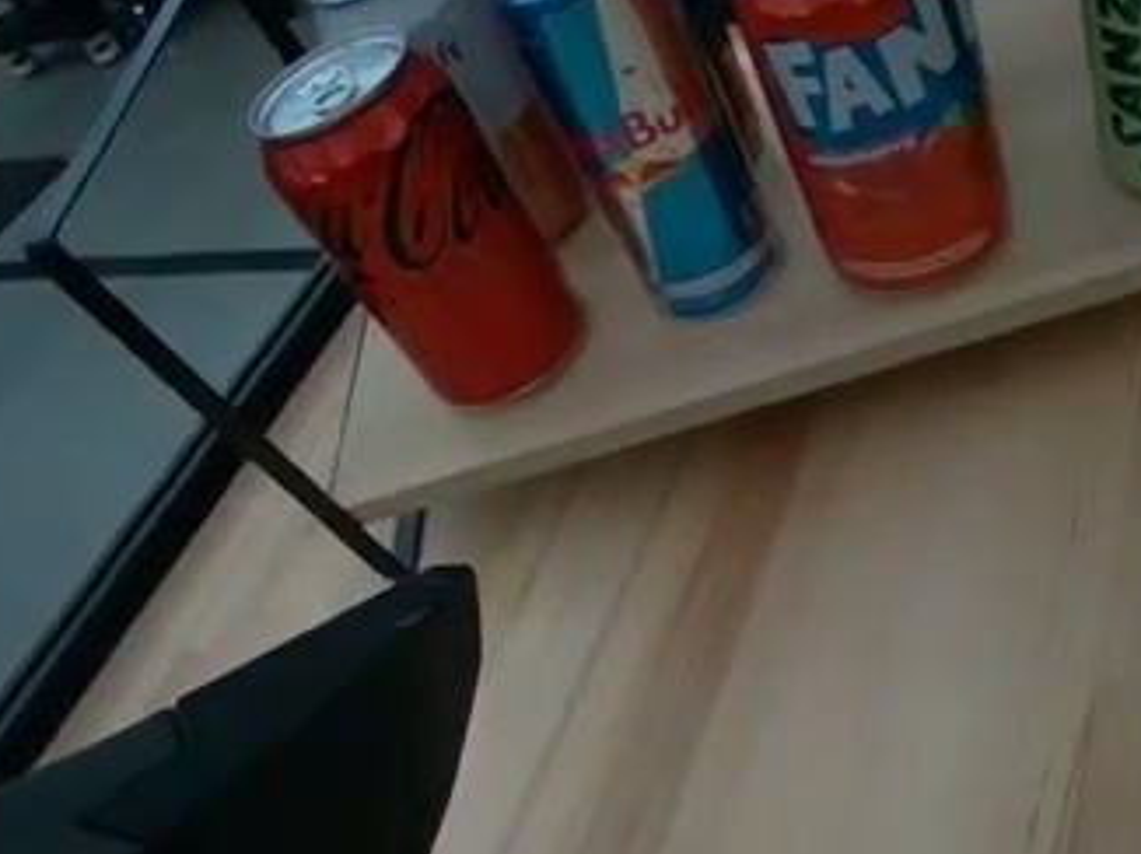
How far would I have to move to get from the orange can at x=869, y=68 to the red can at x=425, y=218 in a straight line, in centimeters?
14.3 cm.
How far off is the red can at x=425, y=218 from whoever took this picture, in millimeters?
350 mm.
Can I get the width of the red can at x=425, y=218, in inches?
2.4 in.
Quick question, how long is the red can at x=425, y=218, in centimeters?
13.0 cm.
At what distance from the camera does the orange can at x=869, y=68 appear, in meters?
0.311 m.
